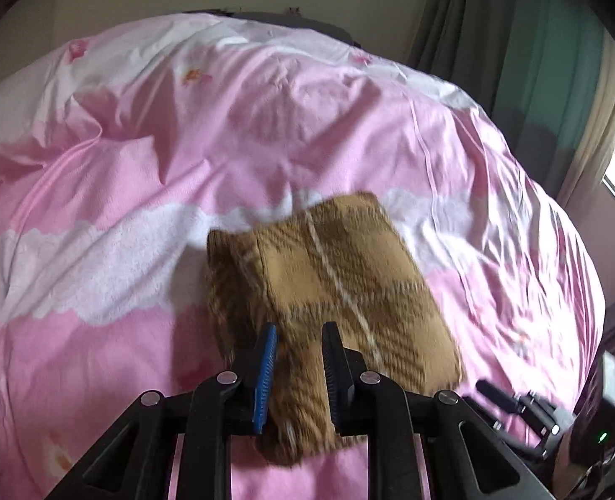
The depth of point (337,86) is 33.8 cm.
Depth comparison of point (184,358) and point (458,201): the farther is point (458,201).
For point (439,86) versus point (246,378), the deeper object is point (439,86).
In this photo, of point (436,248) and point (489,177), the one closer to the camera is point (436,248).
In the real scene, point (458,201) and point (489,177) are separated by 11.5 cm, point to point.
